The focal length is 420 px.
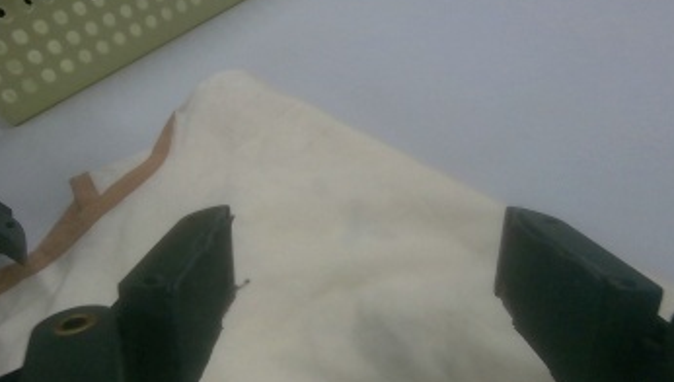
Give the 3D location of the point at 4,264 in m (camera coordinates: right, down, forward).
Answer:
(-0.174, 0.038, 0.215)

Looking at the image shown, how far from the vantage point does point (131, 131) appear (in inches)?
11.17

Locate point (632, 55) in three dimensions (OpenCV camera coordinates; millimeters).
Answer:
(175, -80, 256)

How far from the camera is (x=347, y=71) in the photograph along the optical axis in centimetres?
29.2

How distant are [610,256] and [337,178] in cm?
15.4

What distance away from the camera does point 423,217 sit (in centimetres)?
19.6

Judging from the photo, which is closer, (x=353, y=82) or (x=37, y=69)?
(x=353, y=82)

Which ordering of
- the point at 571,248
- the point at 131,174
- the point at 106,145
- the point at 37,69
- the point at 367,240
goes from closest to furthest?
the point at 571,248
the point at 367,240
the point at 131,174
the point at 106,145
the point at 37,69

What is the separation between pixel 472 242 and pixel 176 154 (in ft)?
0.586

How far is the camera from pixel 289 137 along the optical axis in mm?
251

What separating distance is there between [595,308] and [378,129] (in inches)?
7.23

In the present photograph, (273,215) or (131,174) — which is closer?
(273,215)

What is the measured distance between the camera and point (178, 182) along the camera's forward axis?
0.787 feet

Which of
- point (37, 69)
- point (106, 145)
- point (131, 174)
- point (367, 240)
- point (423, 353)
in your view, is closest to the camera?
point (423, 353)

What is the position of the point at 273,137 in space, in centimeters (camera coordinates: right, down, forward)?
(-3.8, -3.2, 25.3)

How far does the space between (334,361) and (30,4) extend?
313 millimetres

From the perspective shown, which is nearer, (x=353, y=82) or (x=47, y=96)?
(x=353, y=82)

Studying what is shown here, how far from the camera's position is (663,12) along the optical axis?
0.282 m

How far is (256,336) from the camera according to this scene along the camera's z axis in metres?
0.166

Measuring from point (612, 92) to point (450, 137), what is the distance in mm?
93

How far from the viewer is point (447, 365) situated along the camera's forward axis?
5.88 inches

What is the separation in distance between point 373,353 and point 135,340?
10.7 centimetres

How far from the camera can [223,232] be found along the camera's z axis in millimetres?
93
